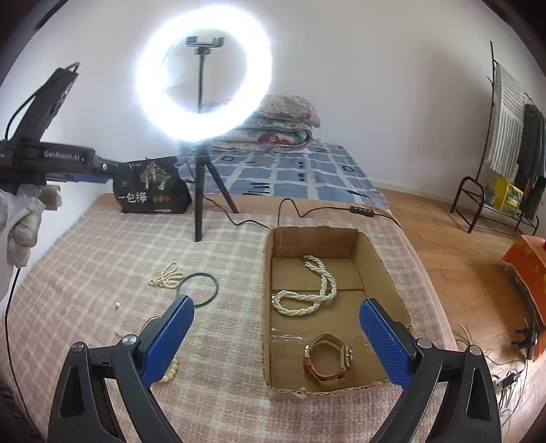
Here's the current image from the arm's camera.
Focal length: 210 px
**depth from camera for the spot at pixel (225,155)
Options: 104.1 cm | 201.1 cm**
104.1 cm

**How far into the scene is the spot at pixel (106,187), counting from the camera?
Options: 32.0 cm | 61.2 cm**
61.2 cm

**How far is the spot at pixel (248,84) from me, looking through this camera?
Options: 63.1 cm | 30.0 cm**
30.0 cm

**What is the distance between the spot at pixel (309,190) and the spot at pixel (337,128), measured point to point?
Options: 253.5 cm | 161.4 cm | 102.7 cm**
102.7 cm

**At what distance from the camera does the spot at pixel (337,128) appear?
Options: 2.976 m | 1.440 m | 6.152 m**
1.440 m

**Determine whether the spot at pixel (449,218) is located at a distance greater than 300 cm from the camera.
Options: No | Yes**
No

